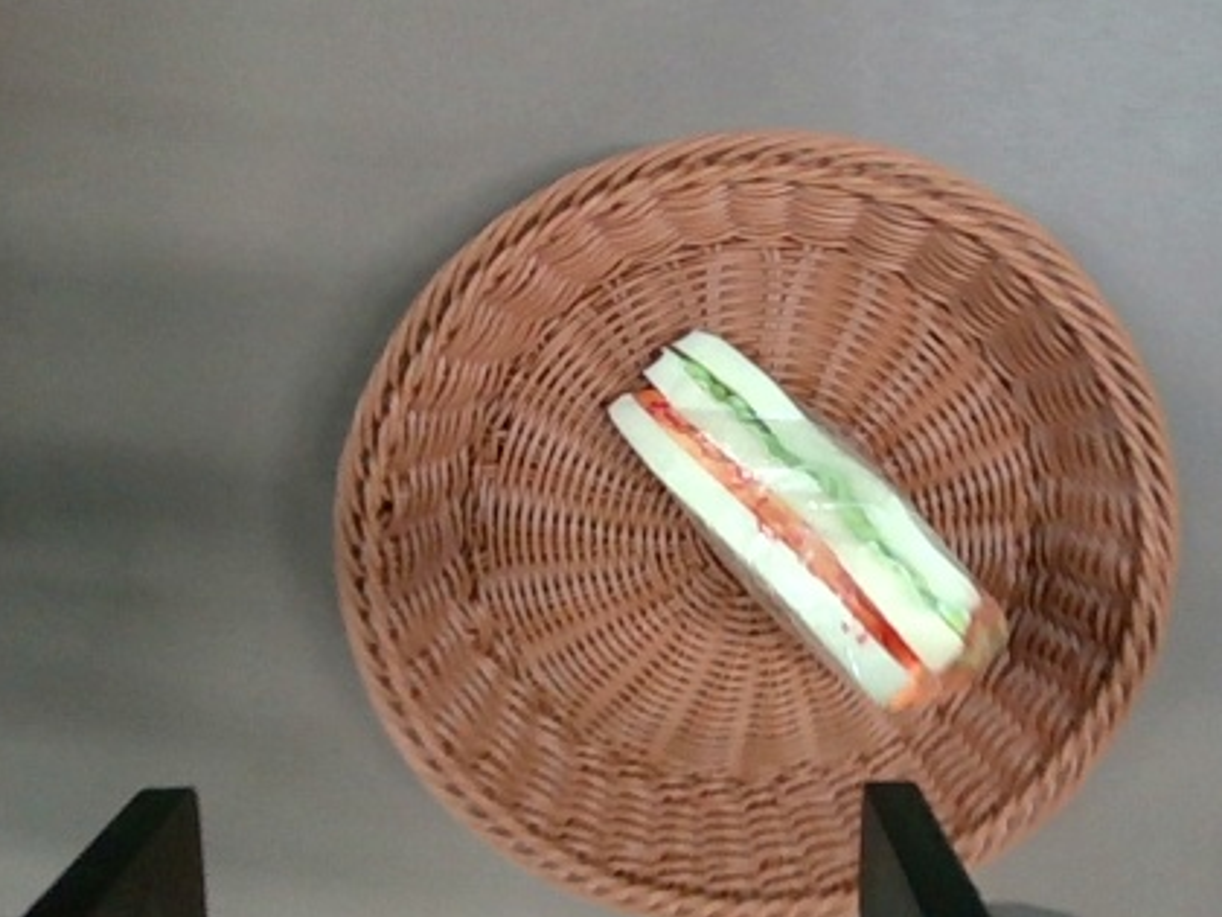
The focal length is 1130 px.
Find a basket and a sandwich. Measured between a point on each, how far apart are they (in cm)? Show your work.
Basket: pixel (461, 647), depth ~ 43.3 cm
Sandwich: pixel (795, 522), depth ~ 34.9 cm
Gap across the image ~ 13.1 cm
Depth gap = 43.3 - 34.9 = 8.4 cm
Straight-line distance = sqrt(gap across the image**2 + depth gap**2) = sqrt(13.1**2 + 8.4**2) = 15.6 cm
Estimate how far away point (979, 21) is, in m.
0.398
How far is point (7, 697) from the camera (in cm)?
46.3
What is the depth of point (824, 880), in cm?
43.3
